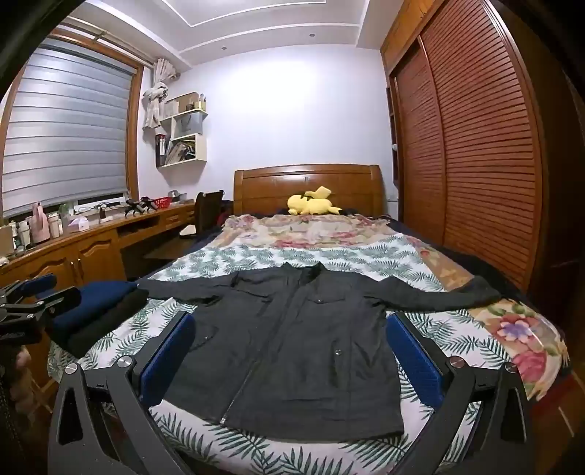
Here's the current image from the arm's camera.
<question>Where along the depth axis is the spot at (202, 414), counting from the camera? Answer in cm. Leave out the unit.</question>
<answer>26.3</answer>
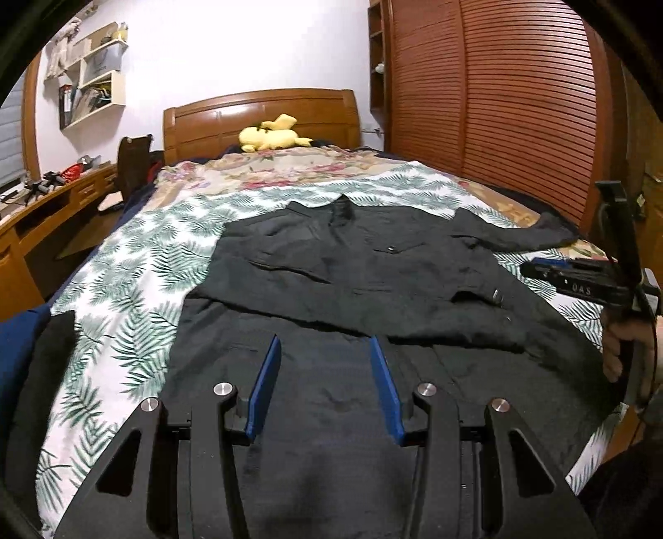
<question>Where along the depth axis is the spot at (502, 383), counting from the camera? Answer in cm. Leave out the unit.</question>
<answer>19.8</answer>
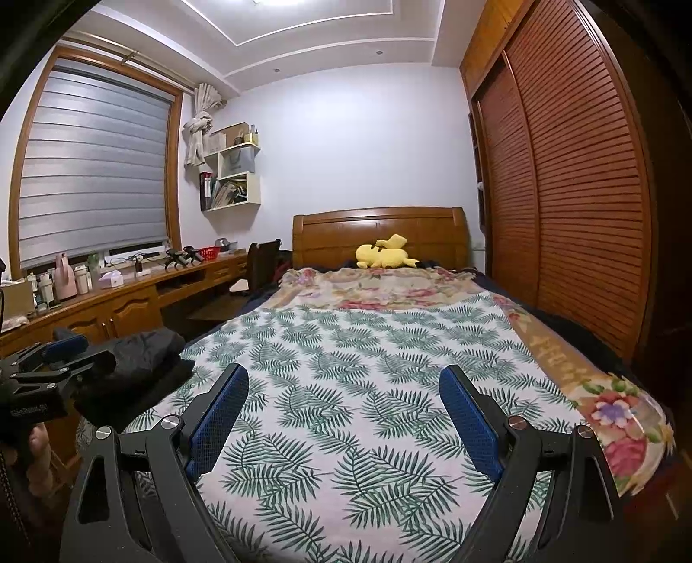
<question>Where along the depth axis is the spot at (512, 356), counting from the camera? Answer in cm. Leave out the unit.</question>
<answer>61.4</answer>
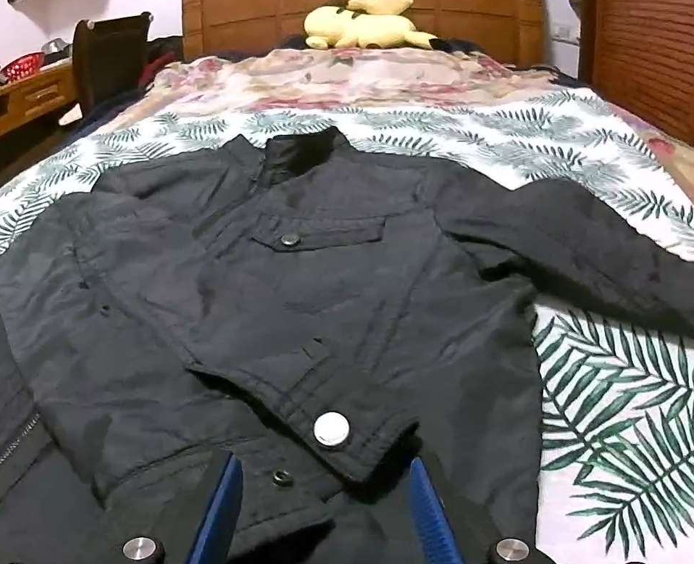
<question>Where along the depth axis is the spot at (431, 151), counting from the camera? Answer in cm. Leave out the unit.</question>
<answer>54.1</answer>
